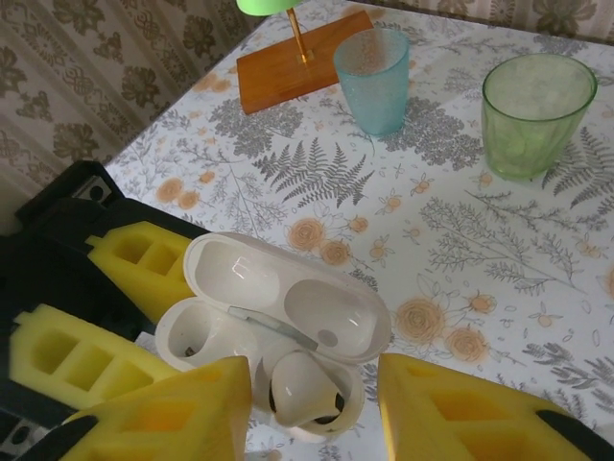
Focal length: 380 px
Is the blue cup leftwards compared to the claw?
no
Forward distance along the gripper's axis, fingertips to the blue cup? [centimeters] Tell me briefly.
Approx. 32.4 centimetres.
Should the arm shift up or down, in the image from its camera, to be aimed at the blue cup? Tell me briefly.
Should be up.
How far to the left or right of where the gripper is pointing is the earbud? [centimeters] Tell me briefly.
Approximately 0.3 centimetres to the left.
